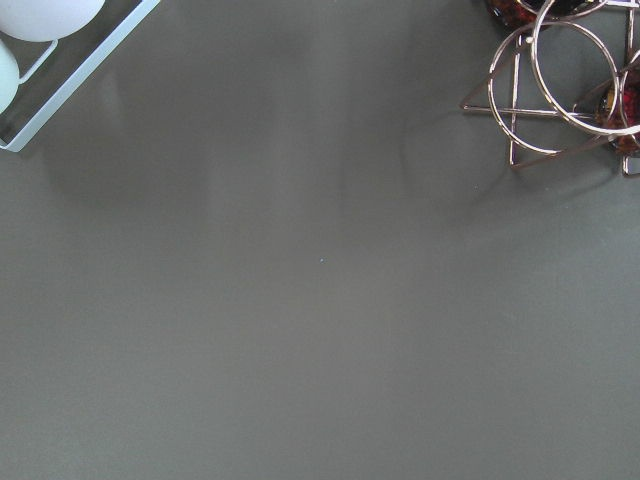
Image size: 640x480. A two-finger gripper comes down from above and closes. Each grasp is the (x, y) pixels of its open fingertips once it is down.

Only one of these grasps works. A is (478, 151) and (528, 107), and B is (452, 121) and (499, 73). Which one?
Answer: A

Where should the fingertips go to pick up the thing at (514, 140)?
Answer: [[488, 141], [518, 117]]

